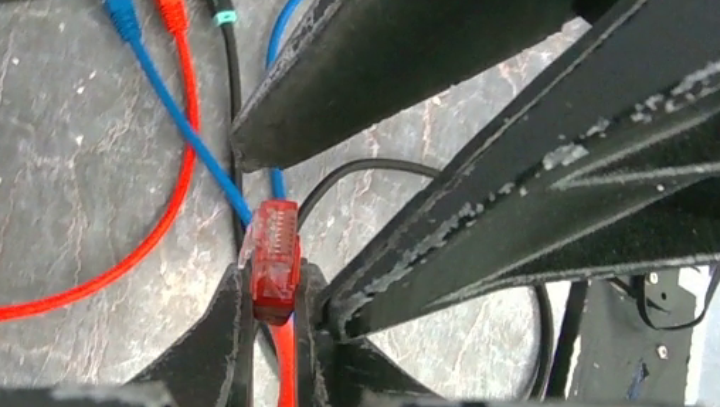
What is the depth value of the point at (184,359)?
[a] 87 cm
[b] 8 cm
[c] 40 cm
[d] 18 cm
b
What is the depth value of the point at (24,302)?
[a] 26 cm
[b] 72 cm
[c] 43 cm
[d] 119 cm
a
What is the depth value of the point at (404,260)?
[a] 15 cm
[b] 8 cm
b
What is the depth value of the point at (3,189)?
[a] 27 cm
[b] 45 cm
a
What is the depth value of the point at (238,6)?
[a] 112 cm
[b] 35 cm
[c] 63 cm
b
